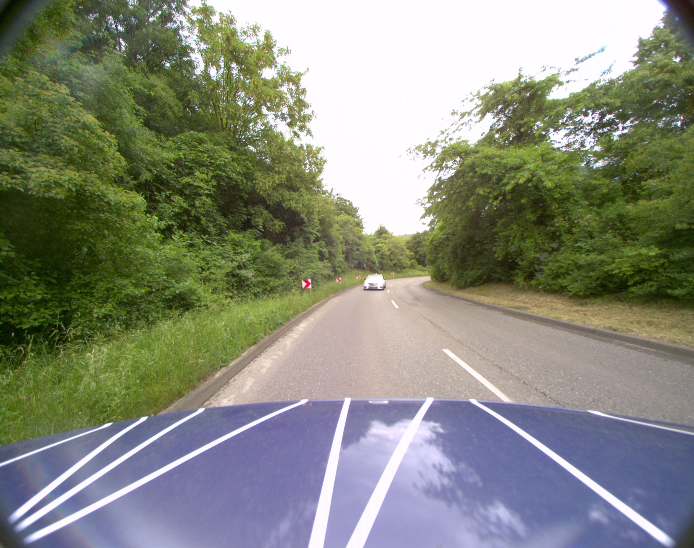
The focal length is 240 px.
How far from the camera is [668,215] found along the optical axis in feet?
17.1

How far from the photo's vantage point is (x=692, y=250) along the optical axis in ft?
19.4

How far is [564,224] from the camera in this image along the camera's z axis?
9.42 m

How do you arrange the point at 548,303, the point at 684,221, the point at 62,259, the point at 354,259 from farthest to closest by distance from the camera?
the point at 354,259 → the point at 548,303 → the point at 684,221 → the point at 62,259

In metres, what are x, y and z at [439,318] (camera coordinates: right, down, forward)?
(3.22, 1.48, 8.62)

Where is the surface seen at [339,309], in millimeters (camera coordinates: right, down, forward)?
(-434, 1567, 11541)

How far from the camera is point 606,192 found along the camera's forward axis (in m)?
8.89

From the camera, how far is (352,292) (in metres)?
21.3

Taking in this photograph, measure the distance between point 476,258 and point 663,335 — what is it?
11.8 metres

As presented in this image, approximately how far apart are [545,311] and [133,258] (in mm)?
11875

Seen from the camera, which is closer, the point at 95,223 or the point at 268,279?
the point at 95,223

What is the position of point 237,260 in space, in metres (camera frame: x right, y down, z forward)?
(-4.35, -0.63, 9.53)

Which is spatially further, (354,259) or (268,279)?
(354,259)

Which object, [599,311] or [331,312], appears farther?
[331,312]

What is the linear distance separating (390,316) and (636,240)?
846cm

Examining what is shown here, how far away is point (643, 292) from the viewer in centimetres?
627

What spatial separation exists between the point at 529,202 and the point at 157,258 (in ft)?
39.8

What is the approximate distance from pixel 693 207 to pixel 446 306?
764cm

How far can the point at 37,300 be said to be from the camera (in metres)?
3.37

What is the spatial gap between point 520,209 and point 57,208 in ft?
44.9

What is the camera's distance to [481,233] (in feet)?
54.8

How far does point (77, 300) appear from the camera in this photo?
401 centimetres

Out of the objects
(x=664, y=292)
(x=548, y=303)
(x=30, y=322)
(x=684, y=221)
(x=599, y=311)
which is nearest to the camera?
(x=30, y=322)
